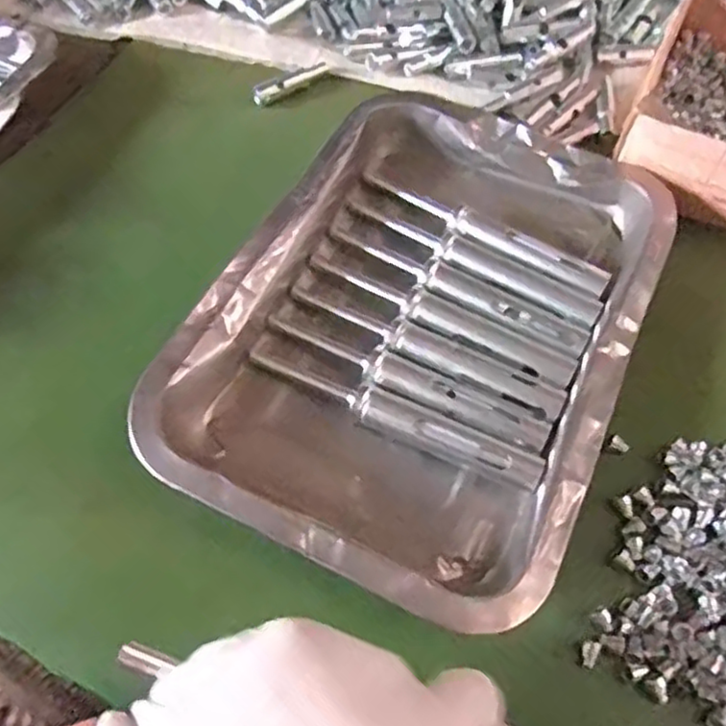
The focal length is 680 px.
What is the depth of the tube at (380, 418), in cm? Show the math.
Endpoints: (253, 350), (540, 481)
Actual span ~ 14.3 cm
Apparent span = sqrt((540 - 253)**2 + (481 - 350)**2) = 315 px
Depth = focal length * actual span / apparent span = 680 * 14.3 / 315 = 30.9 cm
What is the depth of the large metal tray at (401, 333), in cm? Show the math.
Endpoints: (486, 113), (322, 566)
Actual span ~ 23.1 cm
Apparent span = sqrt((486 - 322)**2 + (566 - 113)**2) = 482 px
Depth = focal length * actual span / apparent span = 680 * 23.1 / 482 = 32.6 cm
